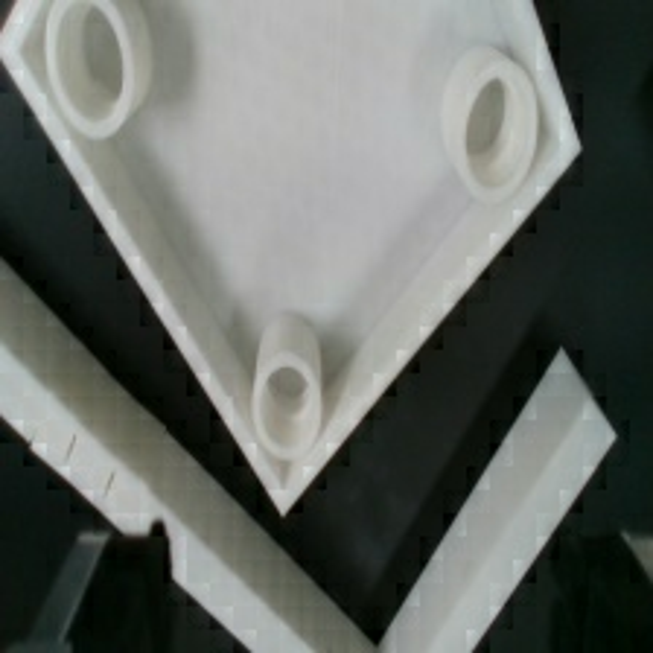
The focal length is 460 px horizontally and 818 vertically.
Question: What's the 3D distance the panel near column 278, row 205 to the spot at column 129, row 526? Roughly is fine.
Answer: About 11 centimetres

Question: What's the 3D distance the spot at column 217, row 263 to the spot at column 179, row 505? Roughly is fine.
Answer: About 7 centimetres

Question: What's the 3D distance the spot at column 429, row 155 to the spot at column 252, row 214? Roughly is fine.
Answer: About 8 centimetres

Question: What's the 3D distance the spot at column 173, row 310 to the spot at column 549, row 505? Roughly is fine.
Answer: About 19 centimetres

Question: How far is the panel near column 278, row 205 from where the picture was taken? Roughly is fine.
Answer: About 22 centimetres

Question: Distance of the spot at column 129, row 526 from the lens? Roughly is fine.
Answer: About 23 centimetres

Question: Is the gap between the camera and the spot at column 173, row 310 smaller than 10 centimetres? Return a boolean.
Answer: False

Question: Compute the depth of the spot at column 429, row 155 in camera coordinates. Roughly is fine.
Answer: About 21 centimetres

